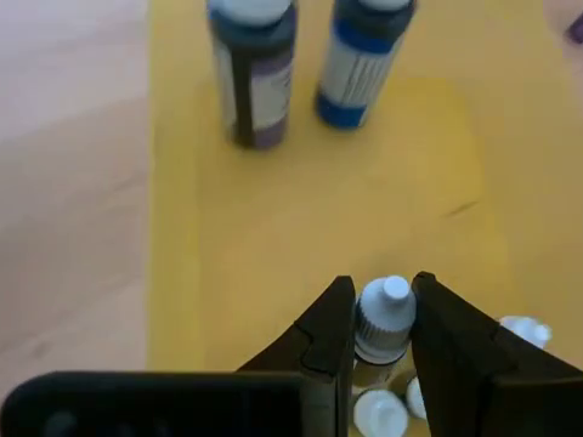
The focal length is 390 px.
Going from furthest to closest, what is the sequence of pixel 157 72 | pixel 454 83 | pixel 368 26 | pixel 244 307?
pixel 454 83 > pixel 157 72 > pixel 244 307 > pixel 368 26

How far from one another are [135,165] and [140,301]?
0.071 m

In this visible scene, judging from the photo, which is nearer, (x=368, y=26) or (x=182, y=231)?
(x=368, y=26)

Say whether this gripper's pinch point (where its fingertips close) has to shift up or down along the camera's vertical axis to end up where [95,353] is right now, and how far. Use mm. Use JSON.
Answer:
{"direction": "down", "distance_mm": 38}

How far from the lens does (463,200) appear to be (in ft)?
0.726

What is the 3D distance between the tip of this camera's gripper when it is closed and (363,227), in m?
0.104

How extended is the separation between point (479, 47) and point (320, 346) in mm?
283

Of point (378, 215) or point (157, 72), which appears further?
point (157, 72)

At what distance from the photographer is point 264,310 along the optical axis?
0.188 metres

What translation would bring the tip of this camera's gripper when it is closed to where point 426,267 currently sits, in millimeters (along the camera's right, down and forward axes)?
(51, 6, 96)

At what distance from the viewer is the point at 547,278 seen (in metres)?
0.208

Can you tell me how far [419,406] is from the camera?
2.79 inches

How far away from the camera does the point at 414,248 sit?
0.207 metres

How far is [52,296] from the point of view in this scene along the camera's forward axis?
18.4 centimetres

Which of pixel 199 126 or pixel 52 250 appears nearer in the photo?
pixel 52 250

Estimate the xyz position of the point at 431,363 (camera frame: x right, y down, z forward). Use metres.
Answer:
(0.024, 0.024, 0.064)

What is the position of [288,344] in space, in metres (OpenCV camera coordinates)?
(0.000, 0.021, 0.065)

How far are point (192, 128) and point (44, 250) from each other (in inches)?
3.65

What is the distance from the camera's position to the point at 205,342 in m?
0.179

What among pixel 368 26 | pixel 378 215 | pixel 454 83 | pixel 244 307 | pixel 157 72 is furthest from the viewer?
pixel 454 83

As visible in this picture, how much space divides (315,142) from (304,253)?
0.067m

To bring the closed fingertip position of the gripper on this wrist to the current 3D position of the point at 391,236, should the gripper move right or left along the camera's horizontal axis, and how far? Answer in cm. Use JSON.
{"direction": "right", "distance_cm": 3.3}

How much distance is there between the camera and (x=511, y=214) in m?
0.222

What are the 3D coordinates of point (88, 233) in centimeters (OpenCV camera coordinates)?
(-9.6, 0.7, 19.6)

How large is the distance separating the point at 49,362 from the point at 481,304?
20.4cm

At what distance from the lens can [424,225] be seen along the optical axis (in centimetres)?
21.3

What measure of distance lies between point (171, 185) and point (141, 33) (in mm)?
104
